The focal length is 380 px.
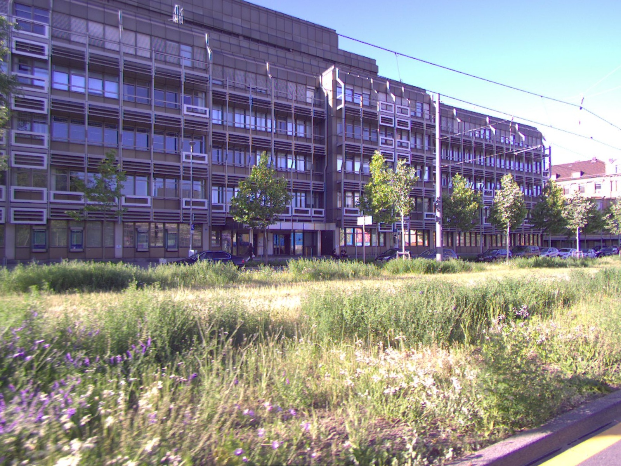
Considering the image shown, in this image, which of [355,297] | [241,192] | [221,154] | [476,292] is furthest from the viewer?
[221,154]

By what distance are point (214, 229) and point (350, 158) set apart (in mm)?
17513

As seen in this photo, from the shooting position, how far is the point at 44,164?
2806cm

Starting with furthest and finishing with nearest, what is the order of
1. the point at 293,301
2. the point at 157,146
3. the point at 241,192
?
1. the point at 157,146
2. the point at 241,192
3. the point at 293,301

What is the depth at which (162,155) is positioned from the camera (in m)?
33.6

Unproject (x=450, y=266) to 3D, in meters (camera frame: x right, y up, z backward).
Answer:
(7.14, -1.63, -20.03)

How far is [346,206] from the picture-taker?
42.8m

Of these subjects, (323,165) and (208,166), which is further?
(323,165)

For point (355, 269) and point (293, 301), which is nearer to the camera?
point (293, 301)

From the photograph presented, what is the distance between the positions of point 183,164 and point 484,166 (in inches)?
1787

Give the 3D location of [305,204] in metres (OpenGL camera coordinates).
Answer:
(-0.59, 3.02, -43.05)

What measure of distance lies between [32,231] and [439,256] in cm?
2952

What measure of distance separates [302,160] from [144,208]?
1919 centimetres

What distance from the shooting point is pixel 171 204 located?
111 ft

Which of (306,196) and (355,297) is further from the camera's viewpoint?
(306,196)

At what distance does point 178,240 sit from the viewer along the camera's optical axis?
3434 centimetres

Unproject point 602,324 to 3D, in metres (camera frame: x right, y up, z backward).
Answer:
(4.16, -1.25, -5.68)

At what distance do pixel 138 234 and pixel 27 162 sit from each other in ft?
31.1

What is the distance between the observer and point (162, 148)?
33.6 m

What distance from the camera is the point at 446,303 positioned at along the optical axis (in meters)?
6.52

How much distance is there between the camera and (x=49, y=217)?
29203 mm

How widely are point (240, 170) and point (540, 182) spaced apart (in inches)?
2111

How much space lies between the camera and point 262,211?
2977 centimetres
